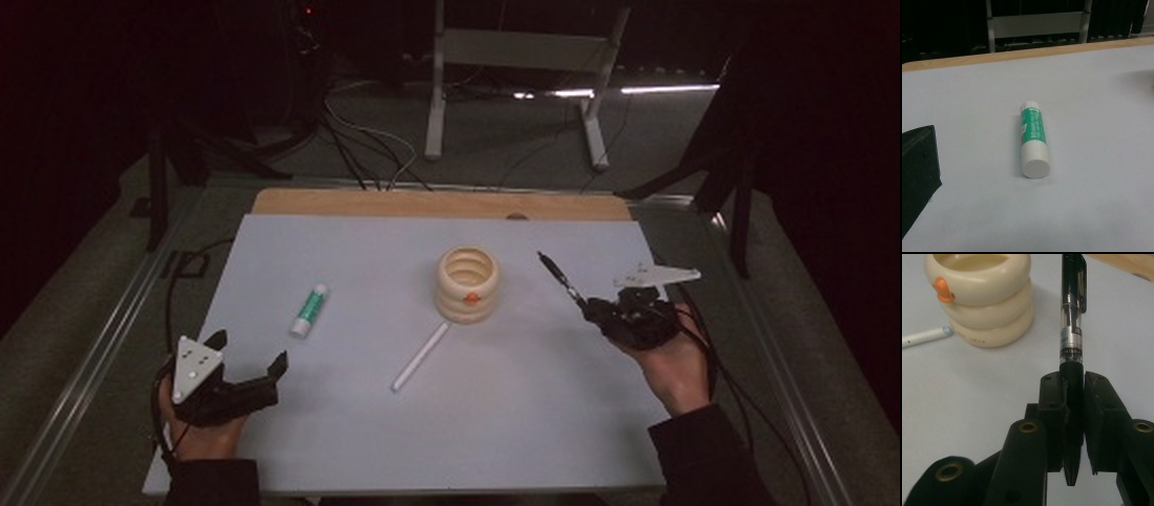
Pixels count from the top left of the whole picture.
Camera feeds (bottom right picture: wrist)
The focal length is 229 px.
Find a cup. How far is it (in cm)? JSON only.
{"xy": [980, 293], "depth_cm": 20.5}
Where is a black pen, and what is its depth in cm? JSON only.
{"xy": [1071, 322], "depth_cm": 11.9}
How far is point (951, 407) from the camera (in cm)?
23.9
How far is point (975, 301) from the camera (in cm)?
21.1
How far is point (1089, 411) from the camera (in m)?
0.089
